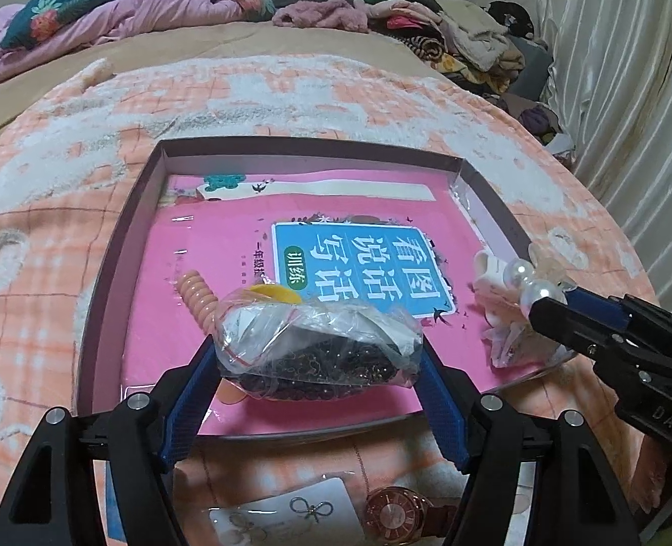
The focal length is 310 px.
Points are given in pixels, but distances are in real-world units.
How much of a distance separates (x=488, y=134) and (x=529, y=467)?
53.6cm

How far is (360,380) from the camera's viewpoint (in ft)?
0.340

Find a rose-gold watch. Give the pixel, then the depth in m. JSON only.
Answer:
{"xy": [395, 513], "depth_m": 0.112}

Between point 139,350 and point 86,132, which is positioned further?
point 86,132

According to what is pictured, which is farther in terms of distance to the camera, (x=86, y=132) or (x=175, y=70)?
(x=175, y=70)

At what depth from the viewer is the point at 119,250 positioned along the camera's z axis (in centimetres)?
15.3

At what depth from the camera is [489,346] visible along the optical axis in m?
0.198

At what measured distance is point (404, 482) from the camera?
0.454 feet

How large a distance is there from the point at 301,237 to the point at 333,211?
0.045 meters

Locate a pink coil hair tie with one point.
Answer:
[198,302]

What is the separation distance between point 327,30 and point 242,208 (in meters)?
1.231

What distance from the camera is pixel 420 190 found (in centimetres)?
30.1

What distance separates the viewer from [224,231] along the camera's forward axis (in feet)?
0.701

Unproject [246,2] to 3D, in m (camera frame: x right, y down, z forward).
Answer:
(-0.357, -1.153, 0.908)

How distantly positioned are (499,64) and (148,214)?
1845mm

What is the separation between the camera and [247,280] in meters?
0.191

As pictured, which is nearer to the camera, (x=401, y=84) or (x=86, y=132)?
(x=86, y=132)

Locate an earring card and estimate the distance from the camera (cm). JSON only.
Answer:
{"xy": [284, 521], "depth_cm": 10.3}

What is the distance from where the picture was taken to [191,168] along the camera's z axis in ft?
0.798

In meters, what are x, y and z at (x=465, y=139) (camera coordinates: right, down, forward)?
(0.213, -0.213, 0.439)

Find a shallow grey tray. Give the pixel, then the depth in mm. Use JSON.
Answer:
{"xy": [123, 243], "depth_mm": 158}
